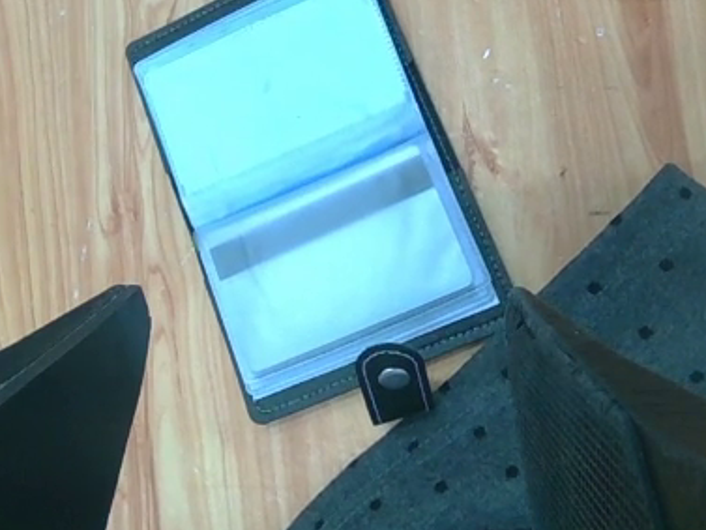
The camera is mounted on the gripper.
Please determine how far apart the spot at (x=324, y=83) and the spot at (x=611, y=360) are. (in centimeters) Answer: Just about 21cm.
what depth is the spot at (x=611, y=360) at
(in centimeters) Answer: The camera is 11cm from the spot at (x=611, y=360).
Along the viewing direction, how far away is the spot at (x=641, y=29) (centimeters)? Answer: Roughly 28cm.
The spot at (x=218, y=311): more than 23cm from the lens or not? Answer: yes
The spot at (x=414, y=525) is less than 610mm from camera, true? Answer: yes
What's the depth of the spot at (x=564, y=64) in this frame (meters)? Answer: Somewhere near 0.28m.
